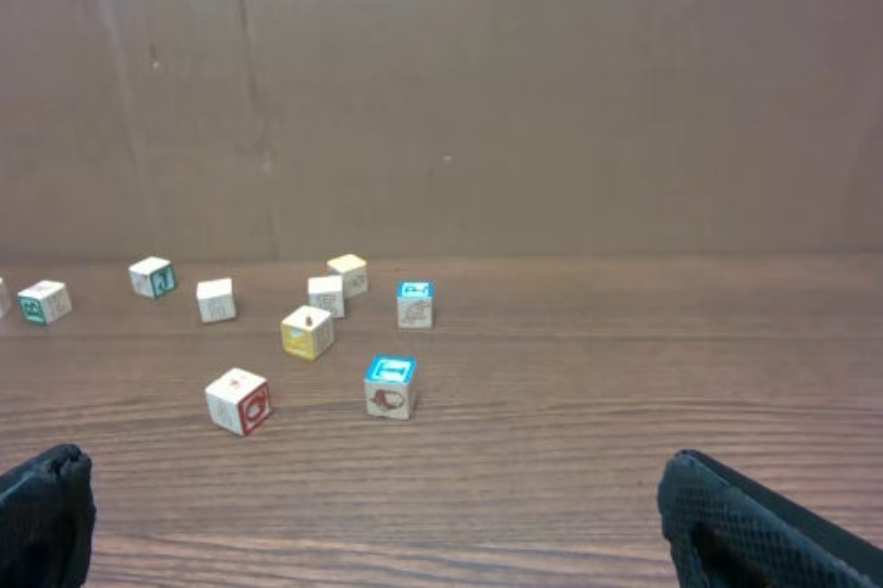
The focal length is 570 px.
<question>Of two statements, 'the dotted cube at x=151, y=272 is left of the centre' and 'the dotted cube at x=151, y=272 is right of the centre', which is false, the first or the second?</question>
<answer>the second</answer>
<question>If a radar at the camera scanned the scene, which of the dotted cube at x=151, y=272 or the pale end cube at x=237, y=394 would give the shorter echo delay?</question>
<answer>the pale end cube</answer>
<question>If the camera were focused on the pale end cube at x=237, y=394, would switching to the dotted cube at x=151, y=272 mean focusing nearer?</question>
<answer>no</answer>
